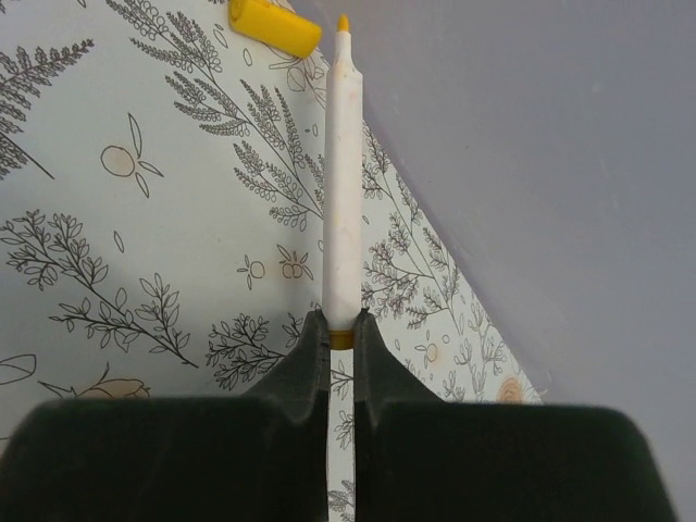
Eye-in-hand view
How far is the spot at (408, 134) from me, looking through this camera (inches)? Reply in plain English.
Along the camera's viewing axis, the spot at (408, 134) is 7.3 in out.
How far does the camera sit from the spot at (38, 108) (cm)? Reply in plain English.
Along the camera's viewing axis, the spot at (38, 108) is 10.1 cm out.
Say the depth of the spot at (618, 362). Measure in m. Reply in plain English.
The distance from the camera to the spot at (618, 362) is 0.253 m.
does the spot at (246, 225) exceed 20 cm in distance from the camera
No
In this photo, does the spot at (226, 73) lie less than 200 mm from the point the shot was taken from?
Yes
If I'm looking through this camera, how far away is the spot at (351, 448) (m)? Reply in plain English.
The spot at (351, 448) sits 0.170 m from the camera.
